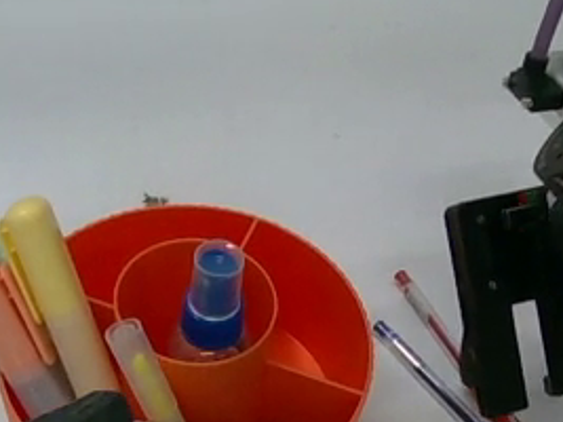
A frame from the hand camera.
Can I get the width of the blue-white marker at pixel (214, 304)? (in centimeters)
1.9
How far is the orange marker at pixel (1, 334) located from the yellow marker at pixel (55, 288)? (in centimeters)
2.5
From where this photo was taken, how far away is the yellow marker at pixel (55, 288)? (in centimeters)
29.2
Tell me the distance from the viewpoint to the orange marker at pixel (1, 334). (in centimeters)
29.0
